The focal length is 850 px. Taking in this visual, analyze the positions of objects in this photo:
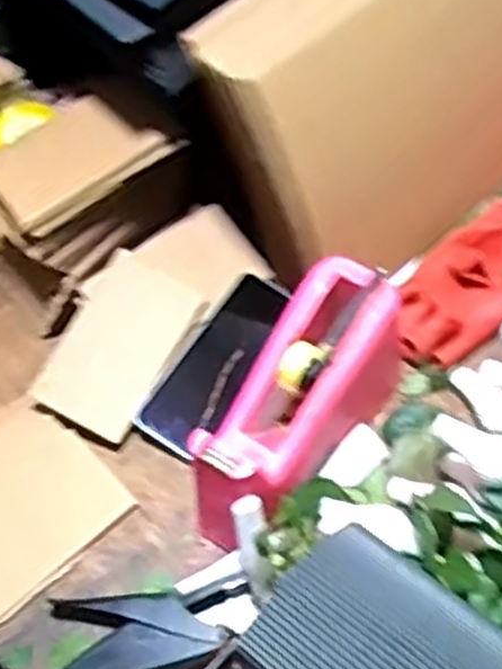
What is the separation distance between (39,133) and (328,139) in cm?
22.2

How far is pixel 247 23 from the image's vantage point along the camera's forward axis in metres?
0.62

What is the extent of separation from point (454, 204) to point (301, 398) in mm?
270

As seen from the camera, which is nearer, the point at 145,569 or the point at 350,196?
the point at 145,569

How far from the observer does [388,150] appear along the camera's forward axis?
0.70 m

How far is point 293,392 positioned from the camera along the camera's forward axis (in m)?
0.59

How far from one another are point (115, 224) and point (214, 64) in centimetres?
15.8

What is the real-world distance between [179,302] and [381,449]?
200mm

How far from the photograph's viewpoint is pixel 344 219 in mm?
709

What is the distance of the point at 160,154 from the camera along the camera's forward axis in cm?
66.7

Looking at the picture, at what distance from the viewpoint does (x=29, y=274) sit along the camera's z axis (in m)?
0.75

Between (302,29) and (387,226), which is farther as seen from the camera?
(387,226)

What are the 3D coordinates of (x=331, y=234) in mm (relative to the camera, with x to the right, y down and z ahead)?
(66, -77, 705)

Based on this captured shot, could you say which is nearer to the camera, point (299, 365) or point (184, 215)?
point (299, 365)

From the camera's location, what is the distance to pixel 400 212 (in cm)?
73.9

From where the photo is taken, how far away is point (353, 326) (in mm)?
592

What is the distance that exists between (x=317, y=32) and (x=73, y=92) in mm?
235

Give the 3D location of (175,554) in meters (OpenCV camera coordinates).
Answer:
(-0.056, 0.163, 0.615)

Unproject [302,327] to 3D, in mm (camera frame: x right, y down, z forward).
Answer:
(37, -3, 607)

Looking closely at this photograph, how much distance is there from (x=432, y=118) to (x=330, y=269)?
18.2 cm

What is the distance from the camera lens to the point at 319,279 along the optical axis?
60.8 centimetres
